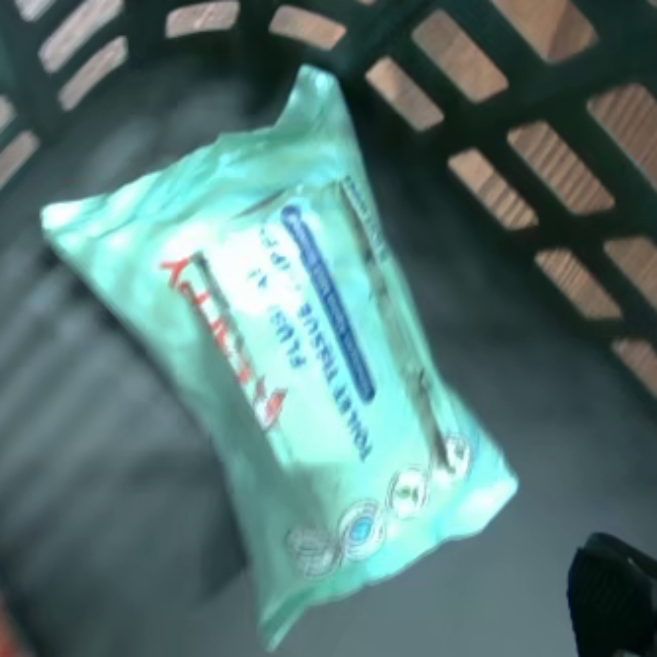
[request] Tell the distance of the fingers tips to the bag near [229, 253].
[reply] 6.9 centimeters
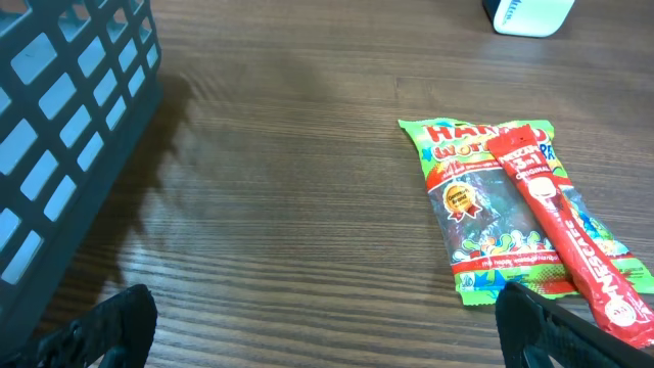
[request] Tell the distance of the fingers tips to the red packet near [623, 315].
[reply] 20.5 centimeters
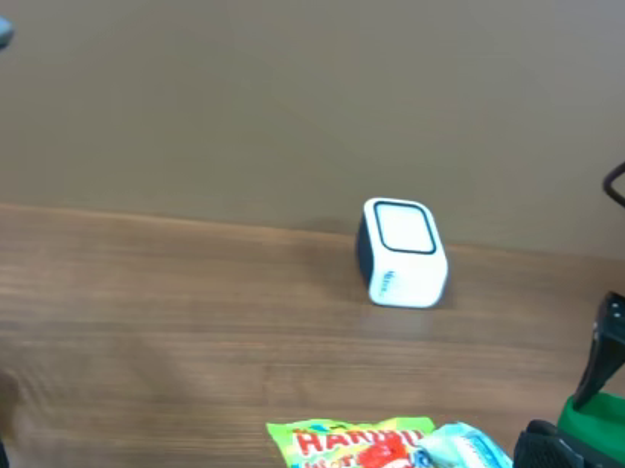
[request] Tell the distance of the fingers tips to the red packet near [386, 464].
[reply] 28.9 centimeters
